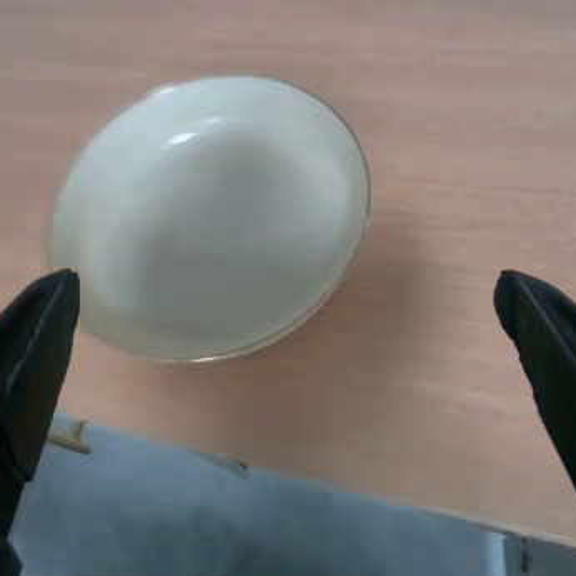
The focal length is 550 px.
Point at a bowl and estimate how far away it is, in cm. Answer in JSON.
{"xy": [213, 202], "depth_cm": 23.2}
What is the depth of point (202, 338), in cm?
20.3
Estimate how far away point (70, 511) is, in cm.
97.5
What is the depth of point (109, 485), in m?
0.980
